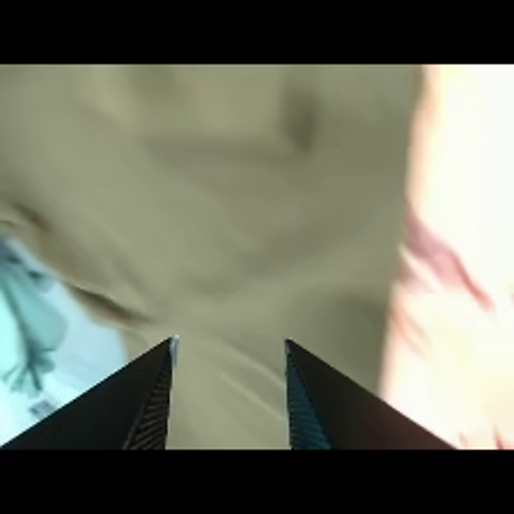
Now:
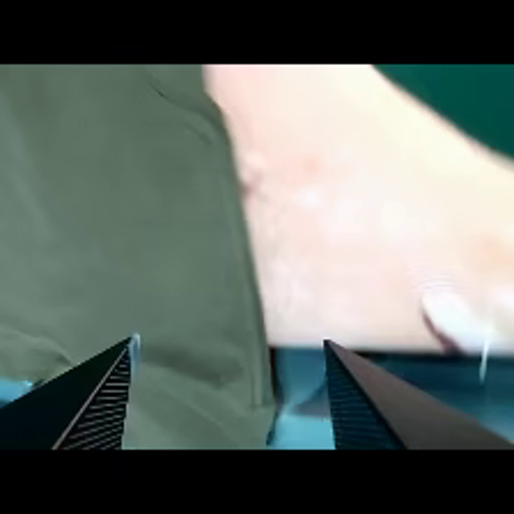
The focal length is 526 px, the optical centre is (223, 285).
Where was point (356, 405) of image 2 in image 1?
on the gripper
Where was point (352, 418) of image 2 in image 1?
on the gripper
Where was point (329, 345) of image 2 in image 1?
on the gripper
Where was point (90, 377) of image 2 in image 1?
on the gripper
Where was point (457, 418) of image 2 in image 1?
on the gripper
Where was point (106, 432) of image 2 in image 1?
on the gripper
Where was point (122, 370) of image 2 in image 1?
on the gripper
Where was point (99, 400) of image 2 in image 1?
on the gripper
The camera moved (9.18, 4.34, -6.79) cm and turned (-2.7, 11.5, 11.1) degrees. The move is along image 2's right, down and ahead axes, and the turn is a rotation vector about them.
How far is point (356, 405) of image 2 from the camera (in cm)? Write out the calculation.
In image 1: it moves with the camera, so can't triangulate
Estimated depth ≈ 12.8 cm
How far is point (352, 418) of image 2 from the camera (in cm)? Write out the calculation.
In image 1: it moves with the camera, so can't triangulate
Estimated depth ≈ 13.3 cm
